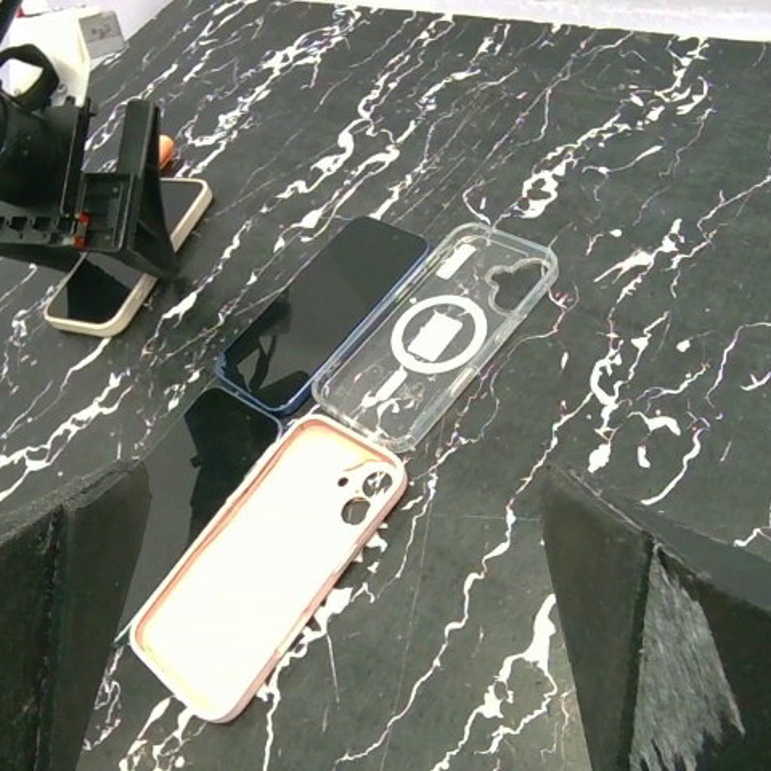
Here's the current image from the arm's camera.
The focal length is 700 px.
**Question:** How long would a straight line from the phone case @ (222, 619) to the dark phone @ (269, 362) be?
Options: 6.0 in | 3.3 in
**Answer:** 6.0 in

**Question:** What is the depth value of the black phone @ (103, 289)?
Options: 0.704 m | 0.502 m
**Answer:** 0.502 m

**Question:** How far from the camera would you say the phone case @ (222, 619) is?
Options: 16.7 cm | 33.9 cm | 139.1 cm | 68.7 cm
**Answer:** 33.9 cm

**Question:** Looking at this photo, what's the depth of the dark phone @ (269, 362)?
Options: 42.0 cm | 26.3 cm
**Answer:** 42.0 cm

